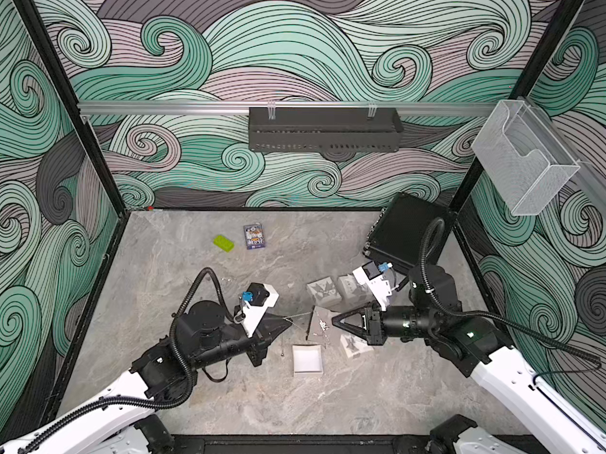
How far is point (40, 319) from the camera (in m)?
0.854
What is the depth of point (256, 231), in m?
1.154
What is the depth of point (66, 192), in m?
0.963
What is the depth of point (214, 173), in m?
1.175
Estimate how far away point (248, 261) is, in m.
1.099
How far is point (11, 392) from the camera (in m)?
0.758
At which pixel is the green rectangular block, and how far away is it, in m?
(221, 240), 1.122 m
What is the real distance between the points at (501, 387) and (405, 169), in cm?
81.5
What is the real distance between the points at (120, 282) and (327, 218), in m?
0.693
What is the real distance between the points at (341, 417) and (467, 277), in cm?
58.2
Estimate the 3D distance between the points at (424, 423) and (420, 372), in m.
0.116
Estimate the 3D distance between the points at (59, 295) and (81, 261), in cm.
13.9
